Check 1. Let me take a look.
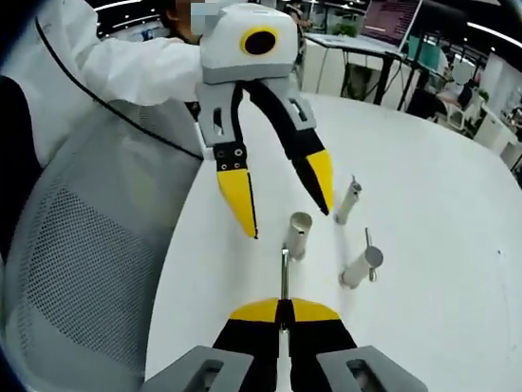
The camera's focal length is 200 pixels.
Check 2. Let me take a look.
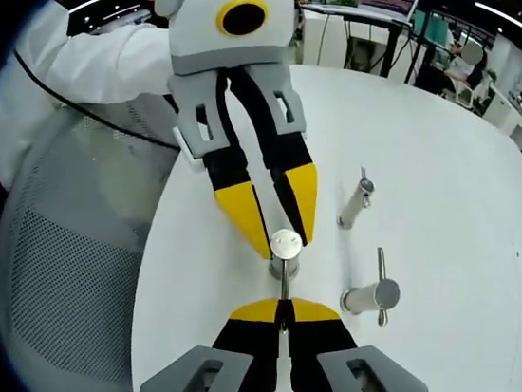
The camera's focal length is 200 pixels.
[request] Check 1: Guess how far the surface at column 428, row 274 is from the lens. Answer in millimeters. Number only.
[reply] 179
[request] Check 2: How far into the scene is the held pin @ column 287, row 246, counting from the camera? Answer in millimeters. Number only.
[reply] 117
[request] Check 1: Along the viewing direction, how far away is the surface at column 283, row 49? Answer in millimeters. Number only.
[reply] 125
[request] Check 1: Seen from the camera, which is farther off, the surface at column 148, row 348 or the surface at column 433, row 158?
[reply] surface at column 433, row 158
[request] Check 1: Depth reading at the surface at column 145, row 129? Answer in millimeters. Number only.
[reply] 253
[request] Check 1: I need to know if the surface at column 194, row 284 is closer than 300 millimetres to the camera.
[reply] yes
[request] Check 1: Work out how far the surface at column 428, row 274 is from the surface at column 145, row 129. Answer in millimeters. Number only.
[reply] 444
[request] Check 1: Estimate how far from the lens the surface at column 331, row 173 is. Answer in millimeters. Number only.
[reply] 149
